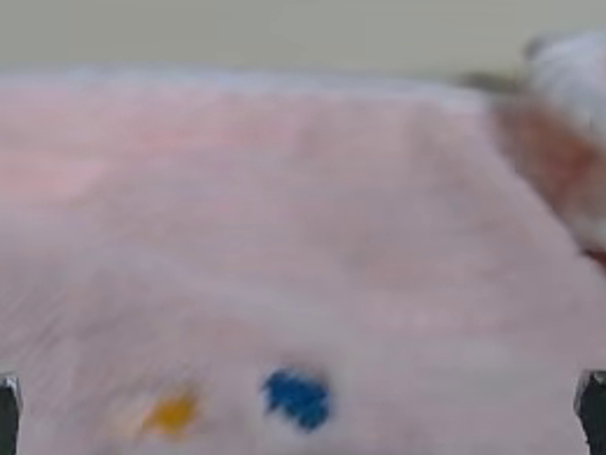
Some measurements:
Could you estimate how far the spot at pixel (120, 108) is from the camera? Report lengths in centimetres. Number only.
18.1
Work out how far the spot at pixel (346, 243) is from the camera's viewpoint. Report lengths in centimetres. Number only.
18.4
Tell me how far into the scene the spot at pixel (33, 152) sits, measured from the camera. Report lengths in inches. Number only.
6.5
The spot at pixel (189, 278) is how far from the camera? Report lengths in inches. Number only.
5.9
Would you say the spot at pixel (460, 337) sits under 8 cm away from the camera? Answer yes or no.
No.
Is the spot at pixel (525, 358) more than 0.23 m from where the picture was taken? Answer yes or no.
No.
